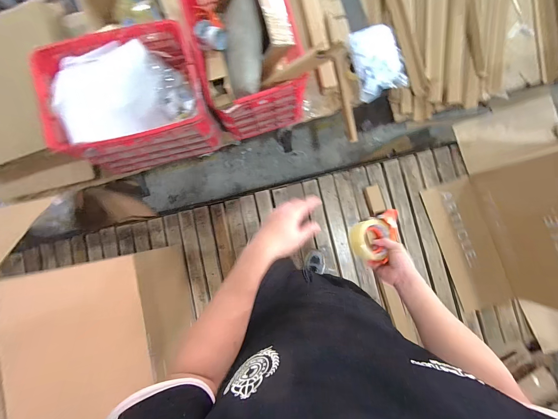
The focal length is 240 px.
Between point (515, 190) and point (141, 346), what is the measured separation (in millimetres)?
1777

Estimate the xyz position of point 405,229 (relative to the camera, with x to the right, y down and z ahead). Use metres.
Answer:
(0.766, 0.120, 1.474)

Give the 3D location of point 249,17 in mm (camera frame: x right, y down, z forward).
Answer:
(-123, -795, 1007)

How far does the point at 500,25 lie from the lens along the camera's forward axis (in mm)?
1272

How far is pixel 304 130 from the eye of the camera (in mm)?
2040

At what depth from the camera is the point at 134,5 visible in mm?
1179

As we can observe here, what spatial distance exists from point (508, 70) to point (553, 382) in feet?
6.155

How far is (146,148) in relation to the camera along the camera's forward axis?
112.4 centimetres

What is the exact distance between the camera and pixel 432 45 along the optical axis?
1.266 metres

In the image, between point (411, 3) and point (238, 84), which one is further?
point (411, 3)

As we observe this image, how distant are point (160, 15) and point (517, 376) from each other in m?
2.908

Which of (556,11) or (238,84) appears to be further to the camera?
(556,11)

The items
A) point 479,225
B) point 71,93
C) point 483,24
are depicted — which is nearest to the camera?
point 71,93

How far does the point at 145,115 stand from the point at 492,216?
1.883 metres

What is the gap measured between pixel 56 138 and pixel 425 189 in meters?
1.844

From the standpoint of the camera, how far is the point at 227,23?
1.114m

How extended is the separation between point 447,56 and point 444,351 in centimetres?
144.9

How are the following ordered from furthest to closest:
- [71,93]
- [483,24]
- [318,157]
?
[318,157] > [483,24] > [71,93]

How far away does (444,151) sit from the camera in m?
1.479

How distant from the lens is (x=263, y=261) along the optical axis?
454 mm

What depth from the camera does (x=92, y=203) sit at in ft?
6.056

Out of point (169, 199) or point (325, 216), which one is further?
point (169, 199)

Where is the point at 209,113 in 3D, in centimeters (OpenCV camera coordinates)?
(-30.2, -41.9, 106.3)
